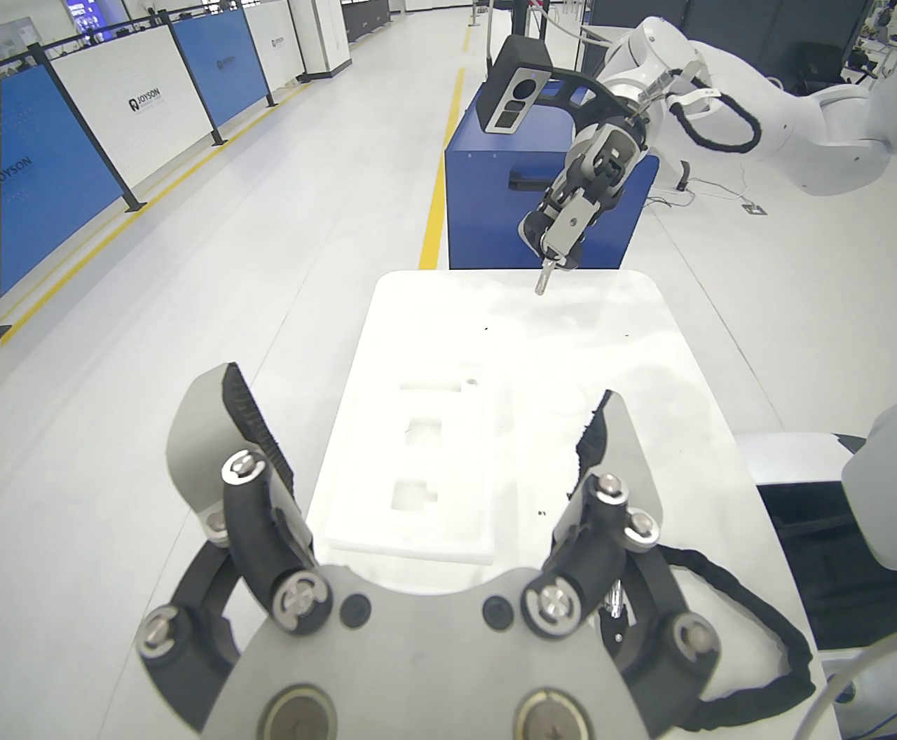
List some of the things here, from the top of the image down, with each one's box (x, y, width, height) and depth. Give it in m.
1. white barrier panel: [245, 0, 60, 90]; 4.034 m
2. blue barrier panel: [173, 11, 94, 114]; 3.259 m
3. white barrier panel: [53, 27, 158, 159]; 2.520 m
4. blue metal cabinet: [445, 102, 214, 167]; 0.682 m

